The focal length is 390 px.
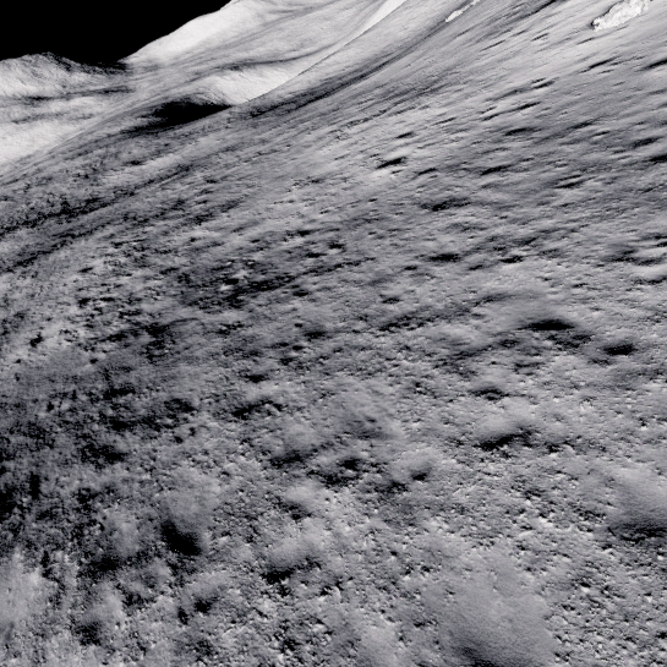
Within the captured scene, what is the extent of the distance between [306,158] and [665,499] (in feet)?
81.9

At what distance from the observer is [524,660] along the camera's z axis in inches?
171

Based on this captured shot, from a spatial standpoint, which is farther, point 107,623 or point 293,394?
point 293,394

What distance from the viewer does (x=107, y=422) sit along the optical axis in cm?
1145

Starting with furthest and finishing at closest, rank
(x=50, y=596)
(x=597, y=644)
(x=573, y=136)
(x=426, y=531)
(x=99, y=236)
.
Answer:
1. (x=99, y=236)
2. (x=573, y=136)
3. (x=50, y=596)
4. (x=426, y=531)
5. (x=597, y=644)

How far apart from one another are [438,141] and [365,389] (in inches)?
538

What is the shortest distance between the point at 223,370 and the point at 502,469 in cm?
785

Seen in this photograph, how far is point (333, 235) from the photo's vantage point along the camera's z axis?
15041 mm

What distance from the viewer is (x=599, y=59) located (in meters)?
15.5

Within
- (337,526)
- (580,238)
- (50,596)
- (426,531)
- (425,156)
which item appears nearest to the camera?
(426,531)

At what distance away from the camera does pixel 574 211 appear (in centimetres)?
991

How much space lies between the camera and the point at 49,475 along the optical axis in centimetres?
1055

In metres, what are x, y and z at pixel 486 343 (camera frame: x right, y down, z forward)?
(3.20, 0.22, 8.06)

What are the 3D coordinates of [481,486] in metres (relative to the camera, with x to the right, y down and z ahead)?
(2.33, 2.41, 5.99)

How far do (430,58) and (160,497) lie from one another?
33.1 meters

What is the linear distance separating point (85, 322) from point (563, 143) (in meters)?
20.3

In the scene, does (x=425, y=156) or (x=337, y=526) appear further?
(x=425, y=156)

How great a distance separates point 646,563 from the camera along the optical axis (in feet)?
14.8

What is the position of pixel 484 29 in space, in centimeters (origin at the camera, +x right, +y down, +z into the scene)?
(1012, -2028, 2665)

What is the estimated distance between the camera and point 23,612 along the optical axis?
7546mm

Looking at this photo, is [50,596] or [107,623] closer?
[107,623]

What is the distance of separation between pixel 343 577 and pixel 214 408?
5.61m

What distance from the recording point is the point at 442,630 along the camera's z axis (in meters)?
4.84
